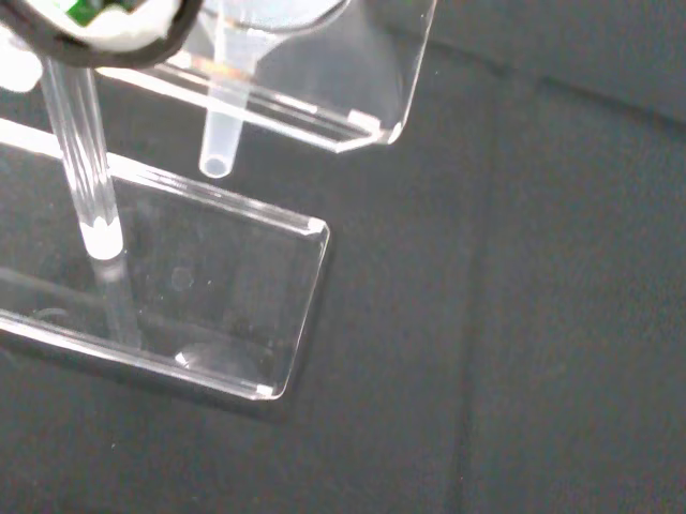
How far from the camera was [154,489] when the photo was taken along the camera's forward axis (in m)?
0.269

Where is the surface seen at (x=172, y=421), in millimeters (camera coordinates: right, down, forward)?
(-75, 70, 282)

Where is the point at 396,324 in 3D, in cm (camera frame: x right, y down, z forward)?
(2.5, 3.4, 32.7)

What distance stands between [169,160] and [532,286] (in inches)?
8.04

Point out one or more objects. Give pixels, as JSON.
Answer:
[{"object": "funnel stem", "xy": [220, 145]}]

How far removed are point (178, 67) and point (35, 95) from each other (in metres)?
0.233

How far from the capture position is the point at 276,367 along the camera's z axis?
0.303 metres

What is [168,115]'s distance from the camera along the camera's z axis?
1.162 feet

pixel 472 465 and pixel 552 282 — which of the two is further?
pixel 552 282

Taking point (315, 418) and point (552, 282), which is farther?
point (552, 282)

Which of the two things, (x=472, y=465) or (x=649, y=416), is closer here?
(x=472, y=465)

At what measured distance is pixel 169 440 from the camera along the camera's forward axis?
27.8 centimetres

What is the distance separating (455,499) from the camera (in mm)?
295

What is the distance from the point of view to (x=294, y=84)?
146 mm

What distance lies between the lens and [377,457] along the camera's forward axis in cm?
29.5

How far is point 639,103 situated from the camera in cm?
44.4

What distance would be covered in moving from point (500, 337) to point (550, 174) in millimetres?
118

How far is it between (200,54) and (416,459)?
21.5 cm
